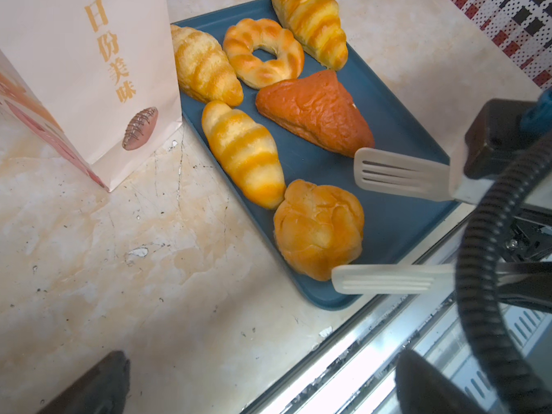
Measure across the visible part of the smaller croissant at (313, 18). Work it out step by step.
True span ~ 6.7 cm
Edge pixels: (294, 36), (334, 0)
Span in the image = sqrt((334 - 294)**2 + (36 - 0)**2) = 54 px
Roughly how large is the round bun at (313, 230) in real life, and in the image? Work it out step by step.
True span ~ 8.1 cm
Edge pixels: (274, 223), (361, 240)
Span in the image = sqrt((361 - 274)**2 + (240 - 223)**2) = 89 px
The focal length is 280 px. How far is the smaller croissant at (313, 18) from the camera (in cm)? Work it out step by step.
Depth = focal length * true span / span in the image = 280 * 6.7 / 54 = 34.7 cm
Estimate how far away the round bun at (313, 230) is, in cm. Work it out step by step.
Depth = focal length * true span / span in the image = 280 * 8.1 / 89 = 25.5 cm
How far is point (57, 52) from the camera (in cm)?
15.5
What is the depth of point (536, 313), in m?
0.309
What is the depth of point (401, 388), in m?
0.089
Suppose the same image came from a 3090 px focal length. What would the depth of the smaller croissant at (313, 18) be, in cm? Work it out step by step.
Depth = focal length * true span / span in the image = 3090 * 6.7 / 54 = 383.4 cm
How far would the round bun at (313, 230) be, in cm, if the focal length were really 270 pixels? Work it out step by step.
Depth = focal length * true span / span in the image = 270 * 8.1 / 89 = 24.6 cm
